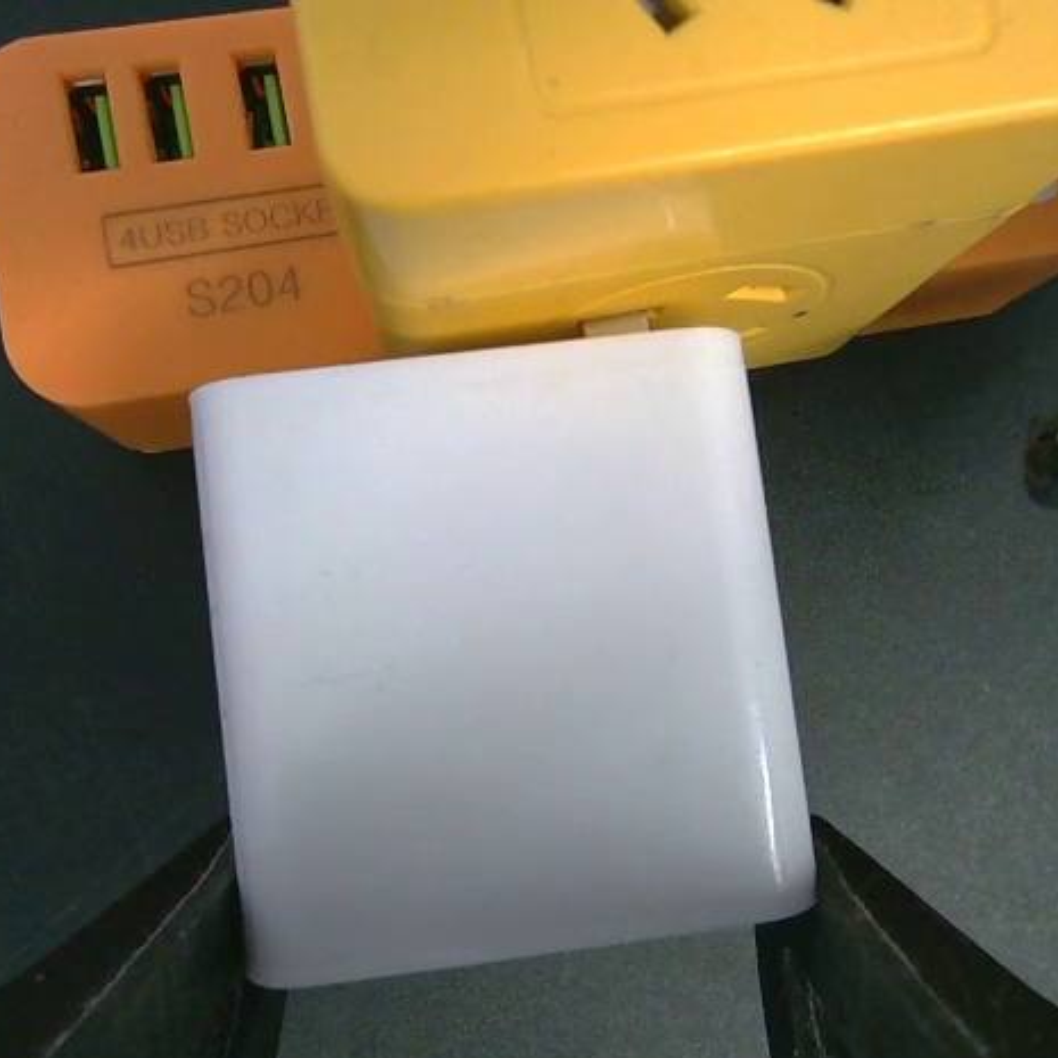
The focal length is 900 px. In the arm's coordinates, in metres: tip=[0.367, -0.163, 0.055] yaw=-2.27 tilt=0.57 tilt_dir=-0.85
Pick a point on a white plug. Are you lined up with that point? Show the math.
White plug: pixel (499, 660)
Spot straight below the gripper: (526, 861)
Gap right in the picture: about -0.004 m
Gap up in the picture: about 0.022 m
Picture right, in the arm's axes = (cos(yaw), sin(yaw)) = (cos(-2.27), sin(-2.27)) = (-0.644, -0.765)
Picture up, in the arm's axes = (-sin(yaw), cos(yaw)) = (0.765, -0.644)
Move = gap right * picture right + gap up * picture up = -0.004 * (-0.644, -0.765) + 0.022 * (0.765, -0.644) = (0.019, -0.011) m
Goal = tip + move = (0.367, -0.163) + (0.019, -0.011) = (0.386, -0.174) m
Length of the move = sqrt(0.019^2 + (-0.011)^2) = 0.022 m
Lined up (within 0.02 m)? 0.022 >= 0.02, so no
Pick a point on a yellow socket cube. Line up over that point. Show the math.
Yellow socket cube: pixel (747, 137)
Spot straight below the gripper: (526, 861)
Gap right in the picture: about 0.009 m
Gap up in the picture: about 0.055 m
Picture right, in the arm's axes = (cos(yaw), sin(yaw)) = (cos(-2.27), sin(-2.27)) = (-0.644, -0.765)
Picture up, in the arm's axes = (-sin(yaw), cos(yaw)) = (0.765, -0.644)
Move = gap right * picture right + gap up * picture up = 0.009 * (-0.644, -0.765) + 0.055 * (0.765, -0.644) = (0.036, -0.042) m
Goal = tip + move = (0.367, -0.163) + (0.036, -0.042) = (0.403, -0.205) m
Length of the move = sqrt(0.036^2 + (-0.042)^2) = 0.055 m
Lined up to begin with (within 0.02 m)? 0.055 >= 0.02, so no
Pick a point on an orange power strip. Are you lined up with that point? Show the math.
Orange power strip: pixel (89, 274)
Spot straight below the gripper: (526, 861)
Gap right in the picture: about -0.051 m
Gap up in the picture: about 0.065 m
Picture right, in the arm's axes = (cos(yaw), sin(yaw)) = (cos(-2.27), sin(-2.27)) = (-0.644, -0.765)
Picture up, in the arm's axes = (-sin(yaw), cos(yaw)) = (0.765, -0.644)
Move = gap right * picture right + gap up * picture up = -0.051 * (-0.644, -0.765) + 0.065 * (0.765, -0.644) = (0.083, -0.003) m
Goal = tip + move = (0.367, -0.163) + (0.083, -0.003) = (0.450, -0.166) m
Length of the move = sqrt(0.083^2 + (-0.003)^2) = 0.083 m
Lined up (within 0.02 m)? 0.083 >= 0.02, so no
